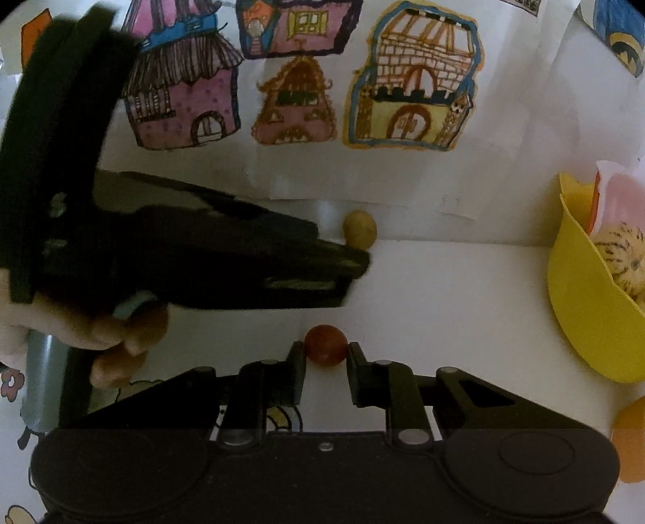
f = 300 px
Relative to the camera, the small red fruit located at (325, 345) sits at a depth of 5.5 in.
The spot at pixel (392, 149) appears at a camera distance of 7.1 in.
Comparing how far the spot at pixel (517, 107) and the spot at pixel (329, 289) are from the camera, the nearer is the spot at pixel (329, 289).
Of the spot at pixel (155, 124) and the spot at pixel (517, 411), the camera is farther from the spot at pixel (155, 124).
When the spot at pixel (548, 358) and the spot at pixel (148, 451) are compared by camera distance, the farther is the spot at pixel (548, 358).
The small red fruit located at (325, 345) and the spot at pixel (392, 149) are 5.1 in apart.
